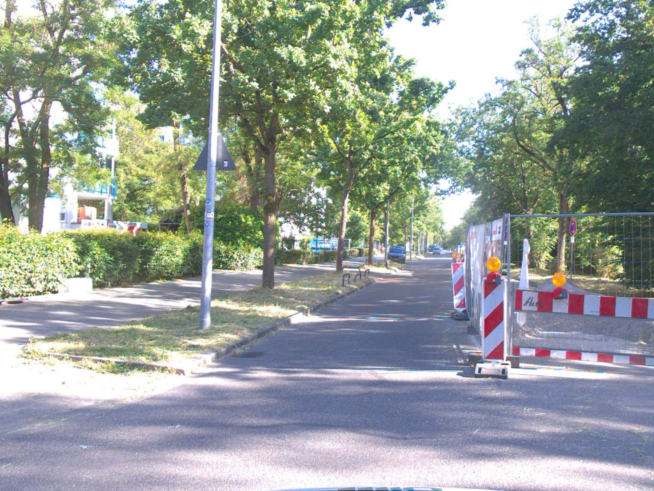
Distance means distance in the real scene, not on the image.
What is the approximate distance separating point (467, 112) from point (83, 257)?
3275 cm

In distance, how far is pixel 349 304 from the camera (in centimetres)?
1909

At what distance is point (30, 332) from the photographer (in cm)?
1101

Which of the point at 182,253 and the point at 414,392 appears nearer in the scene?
the point at 414,392

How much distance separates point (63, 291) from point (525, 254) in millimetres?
44643

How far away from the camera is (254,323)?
12552 millimetres

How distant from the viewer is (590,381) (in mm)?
7939

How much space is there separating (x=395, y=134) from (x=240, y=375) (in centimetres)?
2370

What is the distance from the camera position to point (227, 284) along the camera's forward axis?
23.5 meters

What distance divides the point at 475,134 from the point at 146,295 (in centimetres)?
3382

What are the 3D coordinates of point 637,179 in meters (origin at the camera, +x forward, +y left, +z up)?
(20.79, -9.97, 2.03)

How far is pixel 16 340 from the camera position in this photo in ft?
33.1

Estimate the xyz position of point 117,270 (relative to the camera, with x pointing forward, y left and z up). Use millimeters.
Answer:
(20108, 6266, -701)

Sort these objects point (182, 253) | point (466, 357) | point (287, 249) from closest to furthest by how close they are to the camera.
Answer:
1. point (466, 357)
2. point (182, 253)
3. point (287, 249)

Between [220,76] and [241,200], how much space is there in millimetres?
28280

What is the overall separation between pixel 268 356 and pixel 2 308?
680 centimetres

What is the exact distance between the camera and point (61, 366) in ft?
28.3

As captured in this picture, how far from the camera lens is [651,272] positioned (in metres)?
20.9

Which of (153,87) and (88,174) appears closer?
(153,87)

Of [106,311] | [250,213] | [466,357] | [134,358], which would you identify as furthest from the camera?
[250,213]

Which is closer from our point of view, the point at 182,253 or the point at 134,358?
the point at 134,358

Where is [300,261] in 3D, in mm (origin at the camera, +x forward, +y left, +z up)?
(45783, 1830, -1059)

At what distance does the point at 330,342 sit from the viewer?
11451 mm
